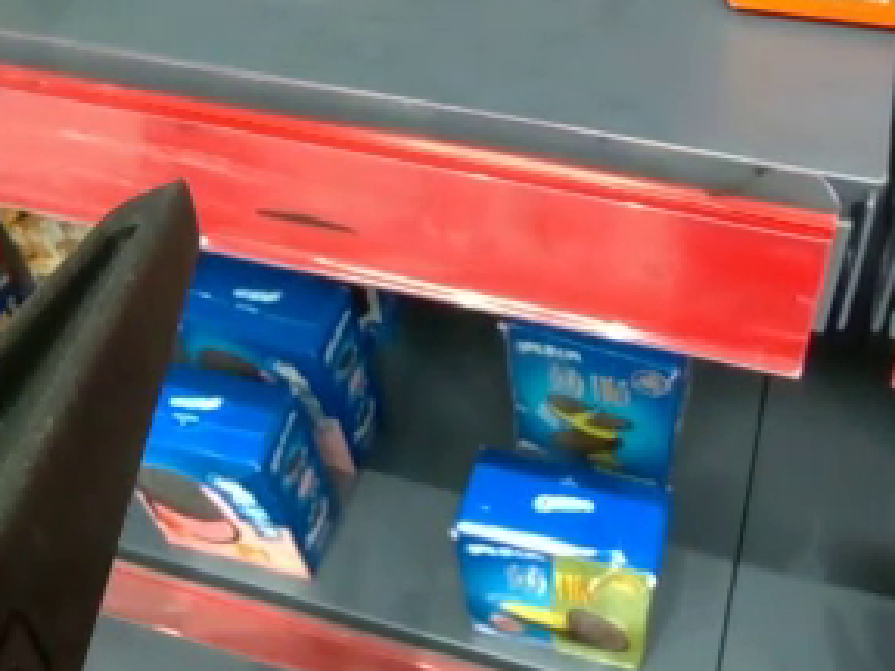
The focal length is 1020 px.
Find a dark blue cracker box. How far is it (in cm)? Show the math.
Position in the image: (564, 526)
Edge pixels: (456, 534), (656, 578)
Size in the image = sqrt((656 - 456)^2 + (578 - 534)^2) = 205 px
Actual size ≈ 9.7 cm
Depth = focal length * actual size / size in the image = 1020 * 9.7 / 205 = 48.3 cm
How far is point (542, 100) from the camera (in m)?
0.248
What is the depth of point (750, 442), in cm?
65.4
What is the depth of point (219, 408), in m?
0.530
